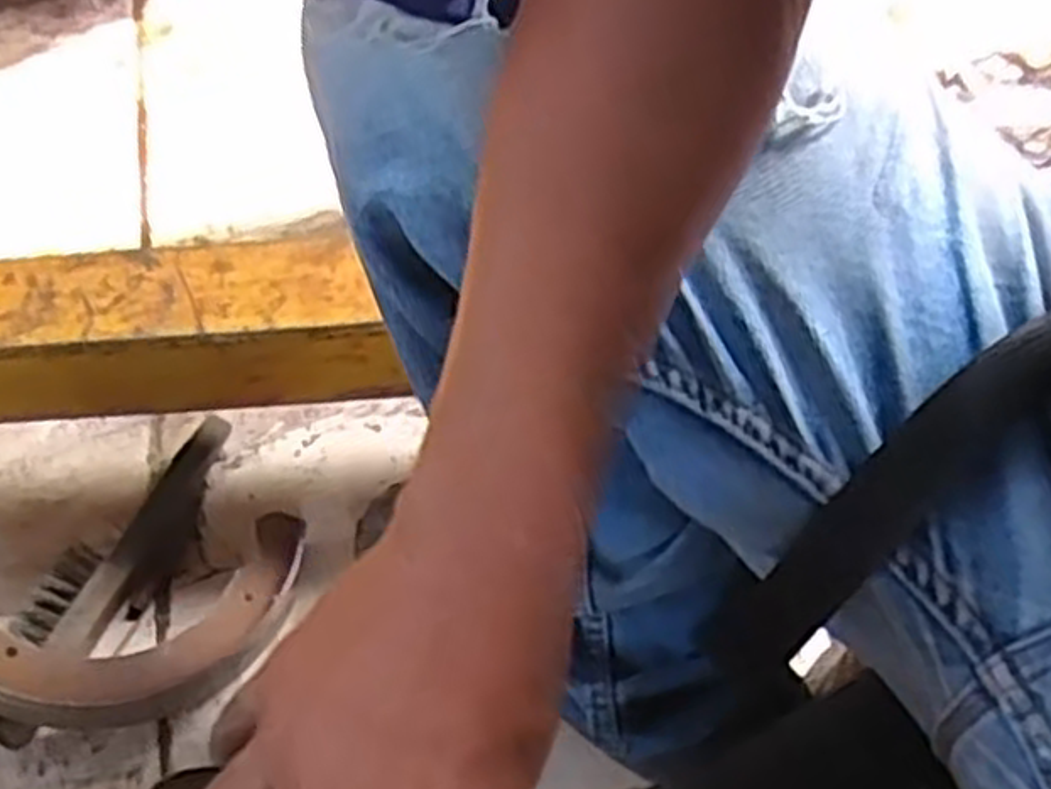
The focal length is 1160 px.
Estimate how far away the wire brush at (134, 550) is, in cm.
74.9
